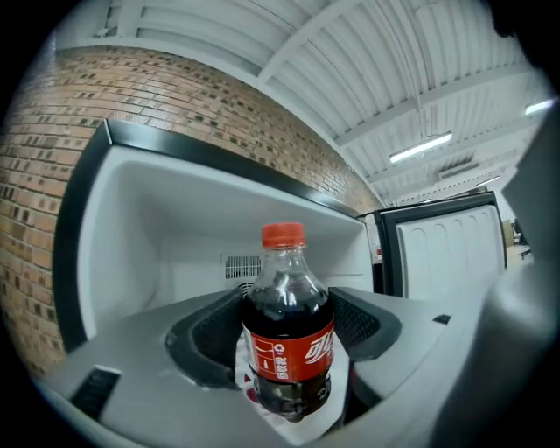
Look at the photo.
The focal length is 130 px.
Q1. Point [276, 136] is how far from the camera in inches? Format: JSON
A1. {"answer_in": 32.4}

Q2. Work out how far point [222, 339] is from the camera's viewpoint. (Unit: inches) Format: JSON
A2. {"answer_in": 2.9}

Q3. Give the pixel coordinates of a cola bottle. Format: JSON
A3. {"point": [289, 342]}

